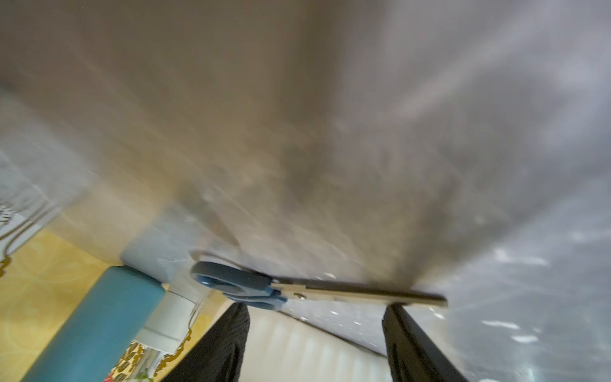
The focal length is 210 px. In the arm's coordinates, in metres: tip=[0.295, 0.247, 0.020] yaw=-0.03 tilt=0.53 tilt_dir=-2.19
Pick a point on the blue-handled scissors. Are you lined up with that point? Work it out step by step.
Blue-handled scissors: pixel (255, 289)
Spot straight below the gripper: (326, 269)
Error right in the picture ≈ -0.042 m
Error up in the picture ≈ -0.041 m
Picture right, in the arm's axes = (cos(yaw), sin(yaw)) = (cos(-0.03), sin(-0.03)) = (1.000, -0.030)
Picture up, in the arm's axes = (-sin(yaw), cos(yaw)) = (0.030, 1.000)
Move = error right * picture right + error up * picture up = -0.042 * (1.000, -0.030) + (-0.041) * (0.030, 1.000) = (-0.043, -0.040) m
Target = tip + move = (0.295, 0.247) + (-0.043, -0.040) = (0.252, 0.207) m
Distance to move = sqrt((-0.043)^2 + (-0.040)^2) = 0.059 m
Lined up (within 0.02 m)? 0.059 >= 0.02, so no
